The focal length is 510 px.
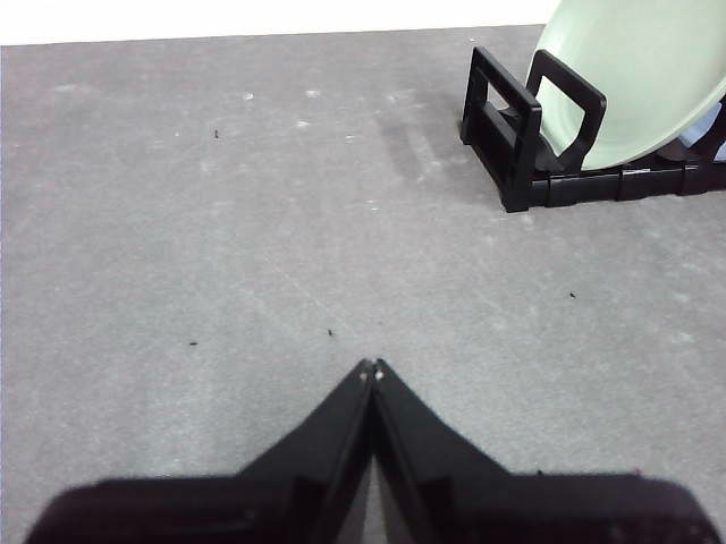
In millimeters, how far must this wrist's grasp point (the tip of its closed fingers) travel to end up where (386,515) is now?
35

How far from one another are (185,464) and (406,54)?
0.527 meters

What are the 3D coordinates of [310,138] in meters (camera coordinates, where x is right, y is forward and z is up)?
(-0.053, 0.444, 0.116)

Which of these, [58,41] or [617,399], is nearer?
[617,399]

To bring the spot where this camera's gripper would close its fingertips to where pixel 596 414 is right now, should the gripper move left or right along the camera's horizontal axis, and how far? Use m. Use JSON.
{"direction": "right", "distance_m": 0.105}

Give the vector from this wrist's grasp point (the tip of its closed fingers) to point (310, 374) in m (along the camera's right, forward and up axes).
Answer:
(-0.031, 0.124, -0.024)

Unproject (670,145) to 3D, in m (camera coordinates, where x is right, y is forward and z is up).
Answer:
(0.227, 0.393, 0.097)

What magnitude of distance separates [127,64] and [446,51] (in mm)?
360

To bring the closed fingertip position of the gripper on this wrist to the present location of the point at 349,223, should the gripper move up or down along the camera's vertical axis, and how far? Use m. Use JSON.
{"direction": "up", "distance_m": 0.061}

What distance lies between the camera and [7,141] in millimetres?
422

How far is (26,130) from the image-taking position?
437 mm

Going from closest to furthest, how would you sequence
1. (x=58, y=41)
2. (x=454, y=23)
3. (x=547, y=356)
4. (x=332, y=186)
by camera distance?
1. (x=547, y=356)
2. (x=332, y=186)
3. (x=58, y=41)
4. (x=454, y=23)

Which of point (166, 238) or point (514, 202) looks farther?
point (514, 202)

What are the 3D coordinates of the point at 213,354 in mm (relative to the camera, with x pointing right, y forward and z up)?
(-81, 264, -42)

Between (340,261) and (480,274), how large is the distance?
0.087 metres

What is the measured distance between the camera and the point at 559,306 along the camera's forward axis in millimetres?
296

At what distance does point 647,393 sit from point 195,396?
0.217 m

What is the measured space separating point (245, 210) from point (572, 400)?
24.0 centimetres

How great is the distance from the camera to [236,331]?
0.906ft

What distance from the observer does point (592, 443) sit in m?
0.231

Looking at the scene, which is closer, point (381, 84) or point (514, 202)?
point (514, 202)

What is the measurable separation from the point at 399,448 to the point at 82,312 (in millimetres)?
255

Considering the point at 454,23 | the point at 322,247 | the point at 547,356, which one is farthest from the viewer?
the point at 454,23

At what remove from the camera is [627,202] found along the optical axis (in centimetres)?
38.2

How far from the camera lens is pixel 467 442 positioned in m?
0.089

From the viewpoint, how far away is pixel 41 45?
59.6 centimetres

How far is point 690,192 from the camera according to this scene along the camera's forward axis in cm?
38.7
